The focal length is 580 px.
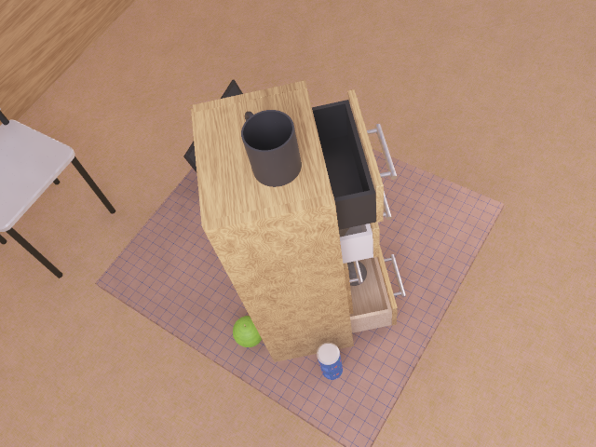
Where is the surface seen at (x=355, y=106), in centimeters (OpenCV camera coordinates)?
(9.9, -20.3, 100.1)

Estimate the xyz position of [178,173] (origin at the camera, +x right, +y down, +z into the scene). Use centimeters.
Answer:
(-58.5, -24.4, 281.0)

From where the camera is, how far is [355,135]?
39.20 inches

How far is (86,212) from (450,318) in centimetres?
174.2

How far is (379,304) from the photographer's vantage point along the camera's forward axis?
4.876 feet

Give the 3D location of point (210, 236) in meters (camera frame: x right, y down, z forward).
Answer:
(-0.137, 0.020, 0.903)

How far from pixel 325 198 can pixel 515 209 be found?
1.824 metres

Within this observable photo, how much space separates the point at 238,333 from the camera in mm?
1443

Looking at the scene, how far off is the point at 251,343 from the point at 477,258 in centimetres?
128.1

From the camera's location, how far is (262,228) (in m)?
0.910

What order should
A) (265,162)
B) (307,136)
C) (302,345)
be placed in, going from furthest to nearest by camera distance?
1. (302,345)
2. (307,136)
3. (265,162)

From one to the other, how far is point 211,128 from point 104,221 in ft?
6.226

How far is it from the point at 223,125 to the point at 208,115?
0.037 m

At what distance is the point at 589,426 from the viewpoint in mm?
2015

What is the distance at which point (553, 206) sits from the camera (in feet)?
8.085

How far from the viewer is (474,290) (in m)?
2.319

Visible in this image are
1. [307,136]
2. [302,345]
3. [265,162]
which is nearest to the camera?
[265,162]

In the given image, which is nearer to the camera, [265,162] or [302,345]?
[265,162]

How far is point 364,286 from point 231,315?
0.364 meters

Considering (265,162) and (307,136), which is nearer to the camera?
(265,162)

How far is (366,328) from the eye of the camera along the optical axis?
4.750 ft

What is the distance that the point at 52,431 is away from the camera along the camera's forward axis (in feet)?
7.348
